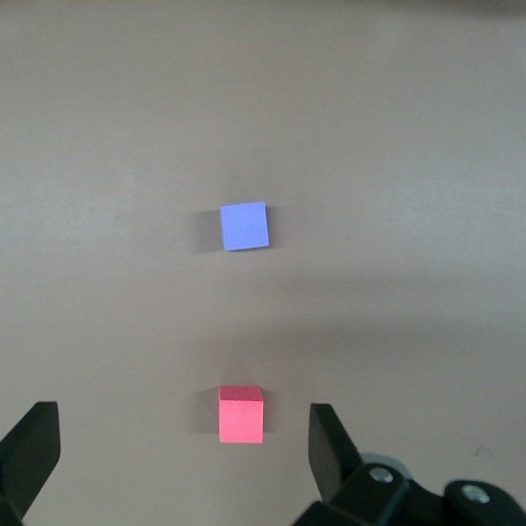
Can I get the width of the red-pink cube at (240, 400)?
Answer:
The red-pink cube at (240, 400): about 6.0 cm.
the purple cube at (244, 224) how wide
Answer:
Maybe 6.0 cm.
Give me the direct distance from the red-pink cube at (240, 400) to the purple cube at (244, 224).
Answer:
Close to 24.8 cm.
